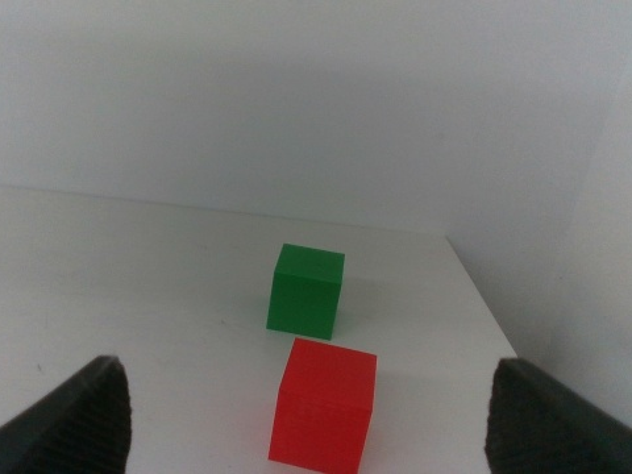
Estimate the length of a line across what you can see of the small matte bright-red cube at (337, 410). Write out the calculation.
True size ≈ 4.9 cm
Opposite edges: (278, 397), (371, 418)
Size in pixels = √((371 − 278)² + (418 − 397)²) = 95 px
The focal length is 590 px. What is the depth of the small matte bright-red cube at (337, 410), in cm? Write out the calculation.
Distance from the camera = focal length × true size / size in pixels = 590 × 4.9 / 95 = 30.4 cm
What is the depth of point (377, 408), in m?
0.386
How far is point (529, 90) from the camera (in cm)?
61.1
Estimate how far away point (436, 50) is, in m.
0.596
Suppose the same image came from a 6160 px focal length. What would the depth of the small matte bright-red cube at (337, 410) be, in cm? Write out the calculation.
Distance from the camera = focal length × true size / size in pixels = 6160 × 4.9 / 95 = 317.7 cm
